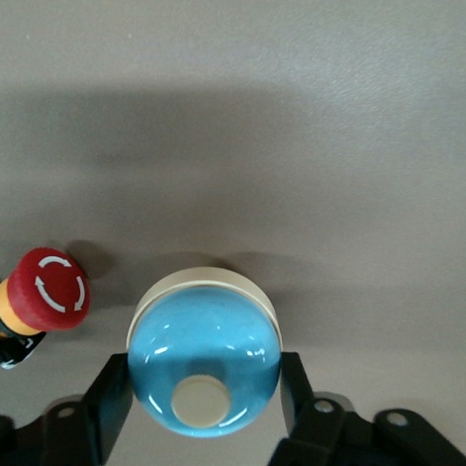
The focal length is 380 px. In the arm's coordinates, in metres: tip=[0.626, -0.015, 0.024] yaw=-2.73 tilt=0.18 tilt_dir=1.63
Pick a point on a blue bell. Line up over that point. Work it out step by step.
Blue bell: pixel (205, 363)
Spot straight below the gripper: (204, 369)
Error right in the picture ≈ 0.005 m
Error up in the picture ≈ 0.026 m
Picture right, in the arm's axes = (cos(yaw), sin(yaw)) = (cos(-2.73), sin(-2.73)) = (-0.916, -0.400)
Picture up, in the arm's axes = (-sin(yaw), cos(yaw)) = (0.400, -0.916)
Move = error right × picture right + error up × picture up = 0.005 × (-0.916, -0.400) + 0.026 × (0.400, -0.916) = (0.006, -0.026) m
New position = tip + move = (0.626, -0.015) + (0.006, -0.026) = (0.632, -0.041) m
Length of the move = √(0.006² + (-0.026)²) = 0.027 m
Lined up already (within 0.02 m)? 0.027 ≥ 0.02, so no
